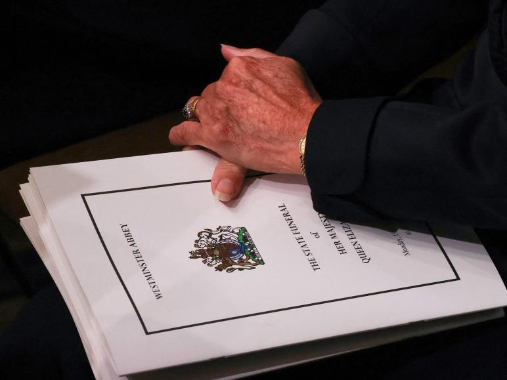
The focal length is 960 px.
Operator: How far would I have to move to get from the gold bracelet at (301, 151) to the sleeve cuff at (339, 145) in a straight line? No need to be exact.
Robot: about 33 millimeters
